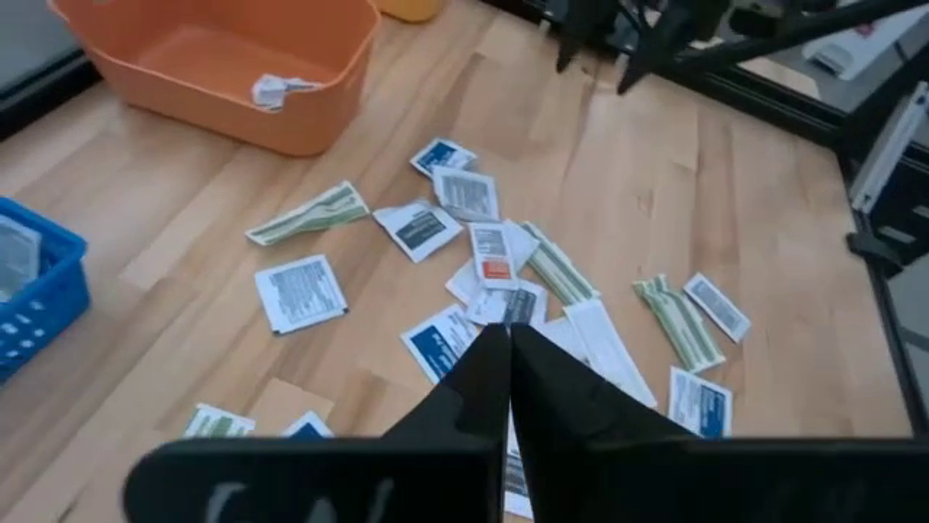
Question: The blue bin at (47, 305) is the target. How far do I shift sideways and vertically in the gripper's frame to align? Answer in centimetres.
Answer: To center the blue bin at (47, 305) on the tool axis, the gripper moves 23.0 centimetres to the left and 4.7 centimetres down.

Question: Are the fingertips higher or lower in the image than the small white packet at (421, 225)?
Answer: In the image, the fingertips appear lower than the small white packet at (421, 225).

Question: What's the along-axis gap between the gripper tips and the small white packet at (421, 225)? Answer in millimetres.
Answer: 260 millimetres from the fingertips.

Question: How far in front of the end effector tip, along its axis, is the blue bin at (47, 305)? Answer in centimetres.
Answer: 12.3 centimetres in the pointing direction.

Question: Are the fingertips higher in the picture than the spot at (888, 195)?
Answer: No.

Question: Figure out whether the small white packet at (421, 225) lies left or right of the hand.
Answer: Left, no doubt.

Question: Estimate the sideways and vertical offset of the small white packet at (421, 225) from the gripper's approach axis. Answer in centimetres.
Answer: Aligning the claw with the small white packet at (421, 225) in the end effector's frame takes 4.8 centimetres to the left and 4.1 centimetres down.

